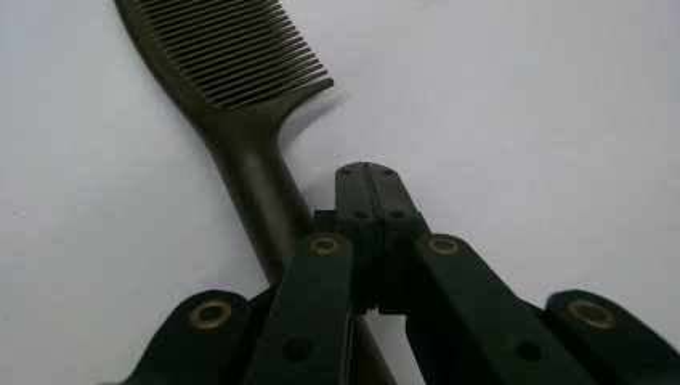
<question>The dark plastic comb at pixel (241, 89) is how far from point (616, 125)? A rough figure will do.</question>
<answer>Best guess: 131 mm.</answer>
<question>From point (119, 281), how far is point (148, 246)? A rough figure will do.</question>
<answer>Close to 12 mm.</answer>
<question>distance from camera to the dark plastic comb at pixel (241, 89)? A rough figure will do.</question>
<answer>I'd say 97 mm.</answer>
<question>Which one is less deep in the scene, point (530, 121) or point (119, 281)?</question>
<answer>Closer: point (119, 281)</answer>
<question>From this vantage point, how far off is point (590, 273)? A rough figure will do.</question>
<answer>109 mm or so.</answer>
